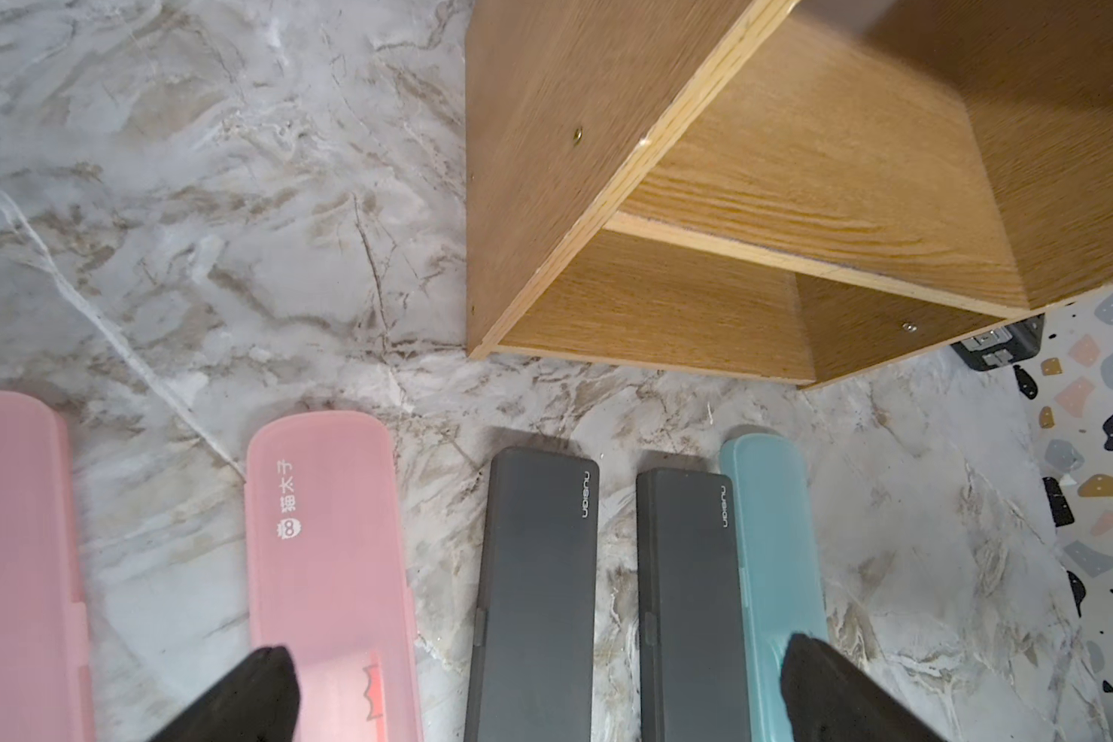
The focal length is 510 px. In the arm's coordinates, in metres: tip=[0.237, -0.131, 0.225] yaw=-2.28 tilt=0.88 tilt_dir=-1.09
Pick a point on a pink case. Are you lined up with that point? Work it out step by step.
Pink case: at (330, 600)
Spot straight below the gripper: (383, 603)
Error right in the image ≈ -0.027 m
Error up in the image ≈ 0.002 m
Image right, in the arm's axes = (cos(yaw), sin(yaw)) = (cos(-2.28), sin(-2.28)) = (-0.651, -0.759)
Image up, in the arm's axes = (-sin(yaw), cos(yaw)) = (0.759, -0.651)
Move = error right × image right + error up × image up = -0.027 × (-0.651, -0.759) + 0.002 × (0.759, -0.651) = (0.019, 0.019) m
Goal = tip + move = (0.237, -0.131) + (0.019, 0.019) = (0.256, -0.112) m
Distance to move = √(0.019² + 0.019²) = 0.027 m
Lined up (within 0.02 m)? 0.027 ≥ 0.02, so no
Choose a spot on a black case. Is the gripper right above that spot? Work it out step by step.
Black case: at (530, 675)
Spot straight below the gripper: (383, 603)
Error right in the image ≈ 0.080 m
Error up in the image ≈ -0.037 m
Image right, in the arm's axes = (cos(yaw), sin(yaw)) = (cos(-2.28), sin(-2.28)) = (-0.651, -0.759)
Image up, in the arm's axes = (-sin(yaw), cos(yaw)) = (0.759, -0.651)
Move = error right × image right + error up × image up = 0.080 × (-0.651, -0.759) + (-0.037) × (0.759, -0.651) = (-0.080, -0.037) m
Goal = tip + move = (0.237, -0.131) + (-0.080, -0.037) = (0.157, -0.168) m
Distance to move = √((-0.080)² + (-0.037)²) = 0.088 m
Lined up (within 0.02 m)? 0.088 ≥ 0.02, so no
